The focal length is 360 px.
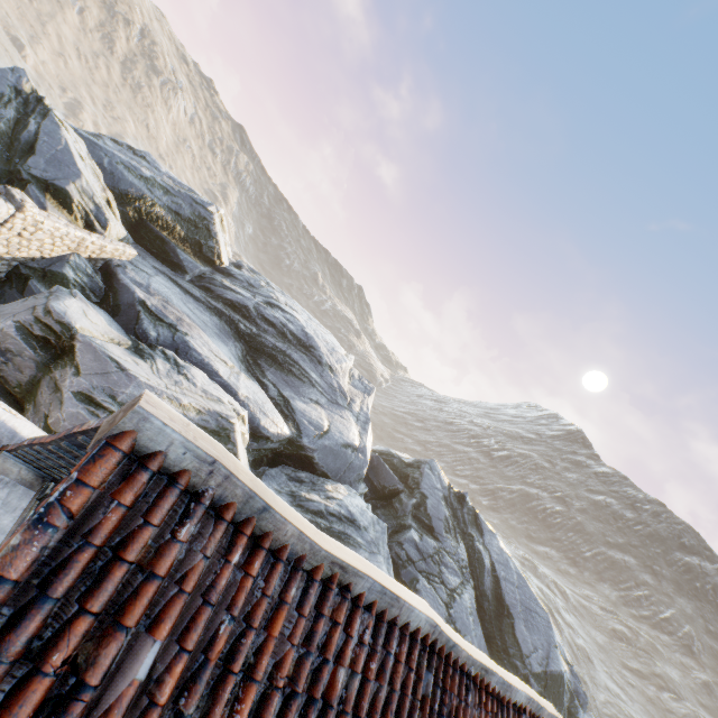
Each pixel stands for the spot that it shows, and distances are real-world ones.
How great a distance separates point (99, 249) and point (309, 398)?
1039cm

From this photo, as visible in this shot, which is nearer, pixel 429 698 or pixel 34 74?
pixel 429 698

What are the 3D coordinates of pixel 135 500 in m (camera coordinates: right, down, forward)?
(-1.16, 0.74, 1.86)

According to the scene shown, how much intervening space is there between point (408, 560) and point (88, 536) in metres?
17.6

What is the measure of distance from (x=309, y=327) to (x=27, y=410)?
15322 millimetres

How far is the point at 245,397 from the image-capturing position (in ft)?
44.4

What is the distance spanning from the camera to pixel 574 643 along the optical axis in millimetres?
41219

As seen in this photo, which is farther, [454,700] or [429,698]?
[454,700]

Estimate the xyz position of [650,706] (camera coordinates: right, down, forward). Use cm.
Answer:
(3365, 4014, 4150)

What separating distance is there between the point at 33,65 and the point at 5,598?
10001 cm

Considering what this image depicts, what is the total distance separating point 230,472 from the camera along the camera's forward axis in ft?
7.19

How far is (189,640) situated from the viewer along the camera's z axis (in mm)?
1906

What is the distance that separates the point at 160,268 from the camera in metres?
17.1

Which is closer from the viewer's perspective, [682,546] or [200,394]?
[200,394]

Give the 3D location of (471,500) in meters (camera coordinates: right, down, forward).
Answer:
(23.69, 29.82, 75.44)

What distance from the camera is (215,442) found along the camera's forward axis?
2.27m

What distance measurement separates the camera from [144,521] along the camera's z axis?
1.86 m

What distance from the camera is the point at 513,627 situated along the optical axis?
17391 millimetres

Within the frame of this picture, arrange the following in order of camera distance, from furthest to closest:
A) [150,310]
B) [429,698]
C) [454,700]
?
[150,310] → [454,700] → [429,698]

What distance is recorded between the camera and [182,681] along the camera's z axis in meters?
1.89

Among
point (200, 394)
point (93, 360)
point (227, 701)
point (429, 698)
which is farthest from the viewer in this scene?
point (200, 394)

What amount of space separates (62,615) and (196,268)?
1908 centimetres

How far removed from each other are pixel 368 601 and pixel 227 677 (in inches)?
51.4
